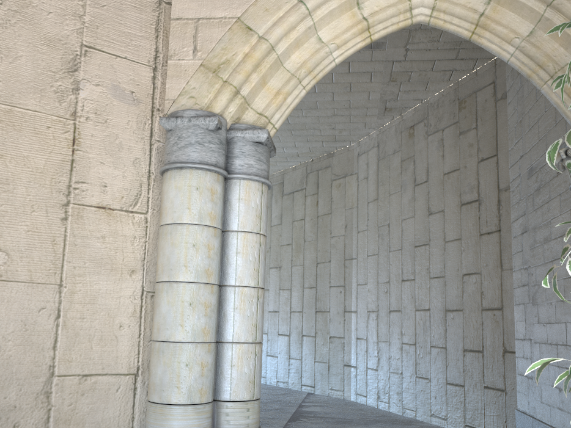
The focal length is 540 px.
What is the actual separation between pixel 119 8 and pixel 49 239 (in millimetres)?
1073

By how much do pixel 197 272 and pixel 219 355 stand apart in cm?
36

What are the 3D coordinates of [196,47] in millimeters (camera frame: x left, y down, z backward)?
(383, -715, -2371)

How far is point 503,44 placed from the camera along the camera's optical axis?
7.94 feet

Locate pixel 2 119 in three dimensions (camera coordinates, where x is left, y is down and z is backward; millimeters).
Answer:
(1079, -360, -2083)

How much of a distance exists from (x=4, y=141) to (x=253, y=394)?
54.6 inches

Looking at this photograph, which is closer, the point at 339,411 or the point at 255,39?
the point at 255,39

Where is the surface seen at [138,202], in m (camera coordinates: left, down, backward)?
(0.63, -0.05, -2.34)

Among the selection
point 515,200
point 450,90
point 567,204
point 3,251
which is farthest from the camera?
point 450,90

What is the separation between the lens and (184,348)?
2055 millimetres

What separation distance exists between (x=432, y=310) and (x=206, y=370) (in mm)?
3739

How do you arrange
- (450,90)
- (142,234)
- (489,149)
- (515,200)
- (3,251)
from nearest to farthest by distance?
1. (3,251)
2. (142,234)
3. (515,200)
4. (489,149)
5. (450,90)

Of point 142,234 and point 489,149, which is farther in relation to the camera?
point 489,149

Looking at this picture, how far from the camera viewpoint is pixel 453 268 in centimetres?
515

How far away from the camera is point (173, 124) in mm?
2248

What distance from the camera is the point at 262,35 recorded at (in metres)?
2.35

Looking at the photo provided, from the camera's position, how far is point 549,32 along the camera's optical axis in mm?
1198

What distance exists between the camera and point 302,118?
6.49m

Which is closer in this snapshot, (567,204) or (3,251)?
(3,251)

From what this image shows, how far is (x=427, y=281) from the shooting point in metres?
5.49

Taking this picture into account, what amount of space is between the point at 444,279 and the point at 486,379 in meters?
1.05

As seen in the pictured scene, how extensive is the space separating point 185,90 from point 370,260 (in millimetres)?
4640

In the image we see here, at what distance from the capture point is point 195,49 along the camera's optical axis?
2370 millimetres
